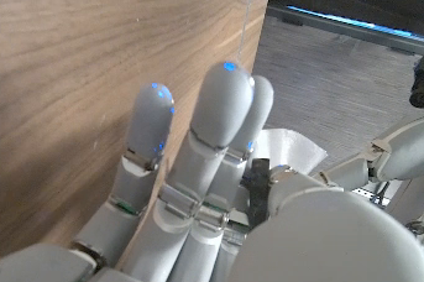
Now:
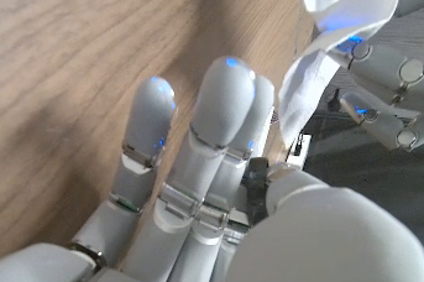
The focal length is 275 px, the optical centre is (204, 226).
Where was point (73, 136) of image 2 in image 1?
out of view
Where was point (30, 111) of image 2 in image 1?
out of view
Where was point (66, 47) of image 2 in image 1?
out of view
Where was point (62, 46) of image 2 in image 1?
out of view
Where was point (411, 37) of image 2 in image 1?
[323, 121]
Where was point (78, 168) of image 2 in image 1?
out of view
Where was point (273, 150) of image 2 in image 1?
hidden
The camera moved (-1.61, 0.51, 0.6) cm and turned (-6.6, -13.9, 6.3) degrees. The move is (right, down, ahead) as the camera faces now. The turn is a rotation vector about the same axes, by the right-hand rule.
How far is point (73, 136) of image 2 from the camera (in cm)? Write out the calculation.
In image 1: out of view, so can't triangulate
Estimated depth ≈ 11.9 cm
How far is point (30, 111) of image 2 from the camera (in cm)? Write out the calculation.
In image 1: out of view, so can't triangulate
Estimated depth ≈ 10.0 cm
